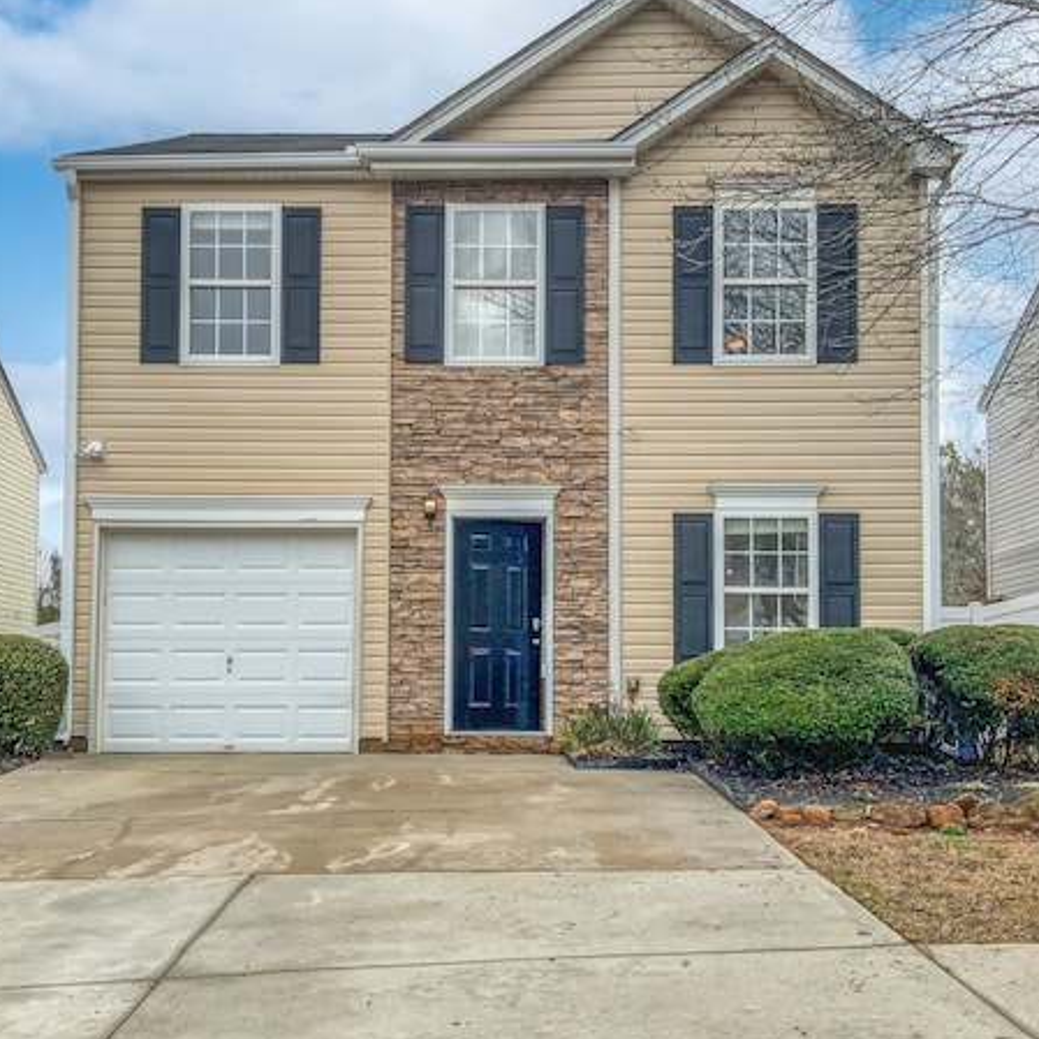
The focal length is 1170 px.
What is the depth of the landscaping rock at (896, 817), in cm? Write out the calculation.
Edge pixels: (866, 815), (926, 815)
True size ≈ 35.1 cm
Size in pixels = 926 − 866 = 60 px
Distance from the camera = focal length × true size ÷ size in pixels = 1170 × 35.1 ÷ 60 = 684.5 cm
